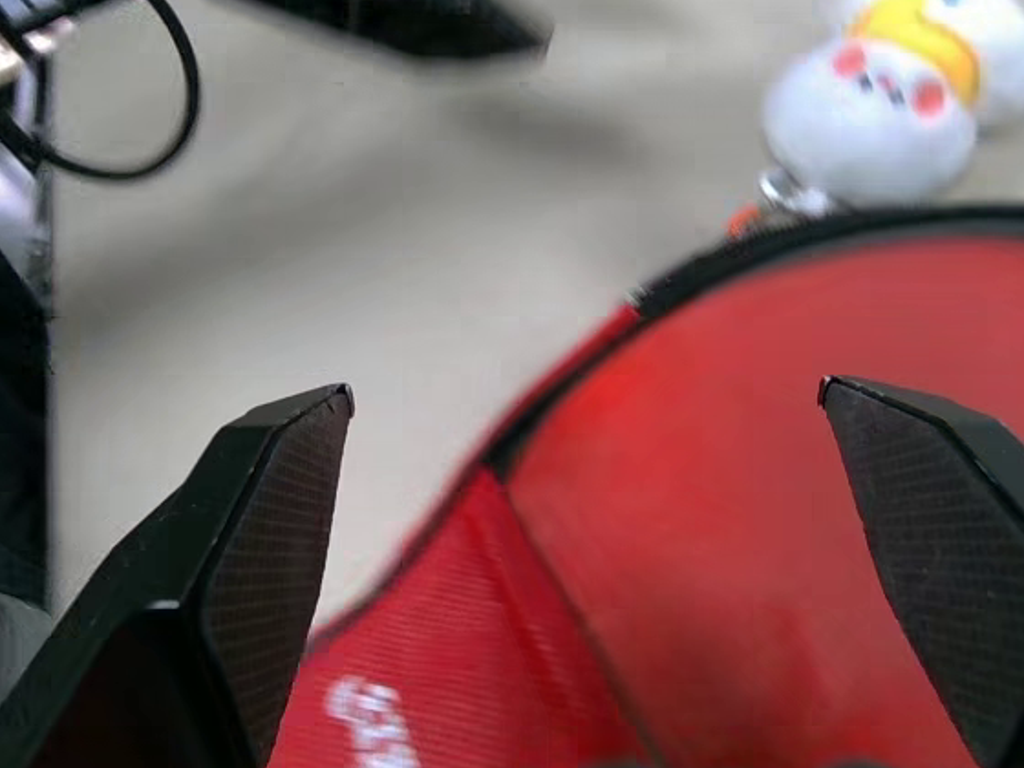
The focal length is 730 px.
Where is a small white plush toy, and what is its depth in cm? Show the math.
Position in the image: (935, 57)
Edges: (836, 36), (964, 167)
Apparent size = √((964 - 836)² + (167 - 36)²) = 183 px
Actual size ≈ 5.0 cm
Distance from the camera = focal length × actual size / apparent size = 730 × 5.0 / 183 = 19.9 cm
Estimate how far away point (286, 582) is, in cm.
7.6
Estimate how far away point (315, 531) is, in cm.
8.7
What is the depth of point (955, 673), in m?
0.073
